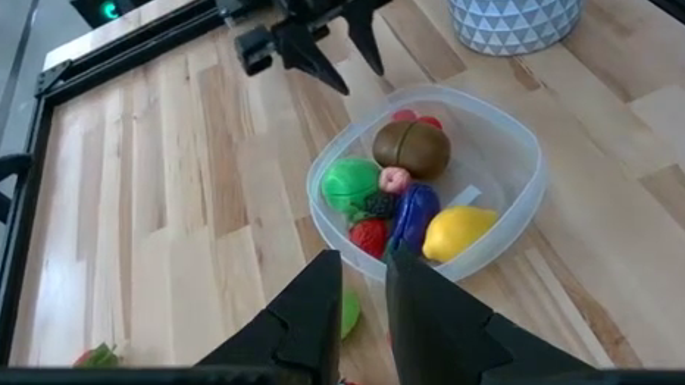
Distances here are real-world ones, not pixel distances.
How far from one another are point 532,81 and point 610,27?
9.6 cm

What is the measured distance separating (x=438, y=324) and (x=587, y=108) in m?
0.407

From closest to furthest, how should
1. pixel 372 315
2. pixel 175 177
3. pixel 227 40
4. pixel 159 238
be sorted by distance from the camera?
1. pixel 372 315
2. pixel 159 238
3. pixel 175 177
4. pixel 227 40

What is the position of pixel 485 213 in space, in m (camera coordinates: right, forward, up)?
(0.105, 0.353, -0.016)

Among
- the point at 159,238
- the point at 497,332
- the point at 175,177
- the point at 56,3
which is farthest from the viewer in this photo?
the point at 56,3

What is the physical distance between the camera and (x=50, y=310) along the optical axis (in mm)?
472

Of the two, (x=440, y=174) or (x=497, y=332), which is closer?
(x=497, y=332)

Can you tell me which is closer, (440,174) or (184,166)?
(440,174)

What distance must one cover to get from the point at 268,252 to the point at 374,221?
0.111 metres

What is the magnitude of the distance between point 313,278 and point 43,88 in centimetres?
79.2

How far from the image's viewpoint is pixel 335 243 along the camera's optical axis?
0.386m

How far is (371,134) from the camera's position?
47.8 cm

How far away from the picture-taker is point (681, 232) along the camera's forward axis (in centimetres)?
33.5

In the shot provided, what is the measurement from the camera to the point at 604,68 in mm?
435

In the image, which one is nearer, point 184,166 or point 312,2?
point 312,2

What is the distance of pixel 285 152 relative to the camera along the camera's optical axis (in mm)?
498

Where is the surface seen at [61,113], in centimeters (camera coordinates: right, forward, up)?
(-41.8, 69.0, 11.7)

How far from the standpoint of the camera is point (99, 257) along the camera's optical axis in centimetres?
49.3

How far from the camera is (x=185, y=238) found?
47.2cm

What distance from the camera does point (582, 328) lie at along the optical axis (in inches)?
12.55

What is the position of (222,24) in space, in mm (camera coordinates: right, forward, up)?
(-176, 692, 247)

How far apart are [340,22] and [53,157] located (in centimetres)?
42.3

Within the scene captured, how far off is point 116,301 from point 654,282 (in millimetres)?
449
